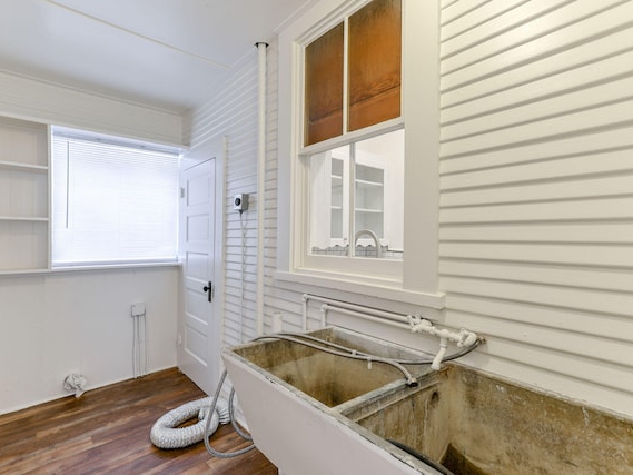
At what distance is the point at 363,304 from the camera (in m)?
1.47

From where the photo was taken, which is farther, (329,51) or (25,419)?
(25,419)

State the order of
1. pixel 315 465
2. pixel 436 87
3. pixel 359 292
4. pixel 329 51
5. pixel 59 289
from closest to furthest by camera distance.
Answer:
pixel 315 465 < pixel 436 87 < pixel 359 292 < pixel 329 51 < pixel 59 289

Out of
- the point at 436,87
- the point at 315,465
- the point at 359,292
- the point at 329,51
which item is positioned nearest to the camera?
the point at 315,465

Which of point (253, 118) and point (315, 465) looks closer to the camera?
point (315, 465)

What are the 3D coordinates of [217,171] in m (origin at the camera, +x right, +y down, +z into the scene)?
(-0.83, -0.55, 2.60)

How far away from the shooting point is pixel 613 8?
2.73 feet

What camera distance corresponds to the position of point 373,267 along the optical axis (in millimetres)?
1501

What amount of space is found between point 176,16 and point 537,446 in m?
2.57

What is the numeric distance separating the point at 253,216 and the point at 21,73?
2181mm

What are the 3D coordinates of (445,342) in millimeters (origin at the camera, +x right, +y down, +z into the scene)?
(466, 377, 1132)

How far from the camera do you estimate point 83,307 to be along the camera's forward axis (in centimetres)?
275

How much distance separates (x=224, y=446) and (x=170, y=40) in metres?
2.68

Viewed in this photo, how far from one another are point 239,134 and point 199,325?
1.72 metres

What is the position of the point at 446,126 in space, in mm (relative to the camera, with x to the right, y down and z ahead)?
(483, -413, 1162)

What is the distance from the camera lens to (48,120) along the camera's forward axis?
2.43 metres

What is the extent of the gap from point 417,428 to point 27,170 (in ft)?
10.5

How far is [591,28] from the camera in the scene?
2.82 ft

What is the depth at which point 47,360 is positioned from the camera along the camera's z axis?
101 inches

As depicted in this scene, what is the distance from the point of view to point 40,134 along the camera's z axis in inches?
99.9

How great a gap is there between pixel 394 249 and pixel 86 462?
7.50ft

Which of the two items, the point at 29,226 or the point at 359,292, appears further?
the point at 29,226

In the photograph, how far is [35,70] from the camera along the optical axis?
7.86 feet
